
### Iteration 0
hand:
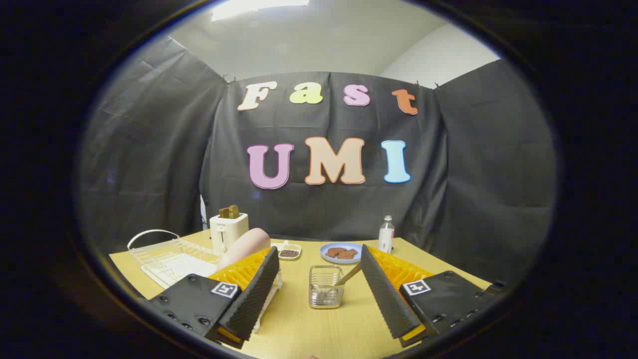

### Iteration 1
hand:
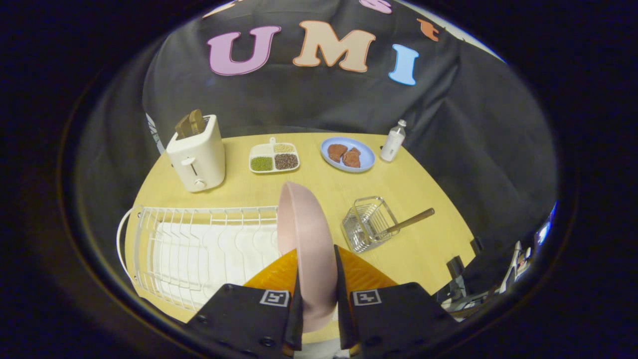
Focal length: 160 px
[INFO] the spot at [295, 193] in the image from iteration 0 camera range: 978 millimeters.
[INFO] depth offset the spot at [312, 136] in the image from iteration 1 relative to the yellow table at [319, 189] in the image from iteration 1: 205 millimeters.
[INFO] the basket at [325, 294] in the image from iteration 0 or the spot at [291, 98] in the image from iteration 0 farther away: The spot at [291, 98] in the image from iteration 0.
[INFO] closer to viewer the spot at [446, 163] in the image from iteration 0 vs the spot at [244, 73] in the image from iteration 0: The spot at [446, 163] in the image from iteration 0.
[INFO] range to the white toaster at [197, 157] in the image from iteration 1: 294 millimeters.
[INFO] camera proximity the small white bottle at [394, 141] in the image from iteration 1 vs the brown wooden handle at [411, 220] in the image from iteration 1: The brown wooden handle.
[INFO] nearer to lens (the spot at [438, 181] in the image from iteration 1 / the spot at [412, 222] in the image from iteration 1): The spot at [412, 222] in the image from iteration 1.
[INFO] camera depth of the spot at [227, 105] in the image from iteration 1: 569 millimeters.
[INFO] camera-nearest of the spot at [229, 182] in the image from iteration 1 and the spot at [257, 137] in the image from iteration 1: The spot at [229, 182] in the image from iteration 1.
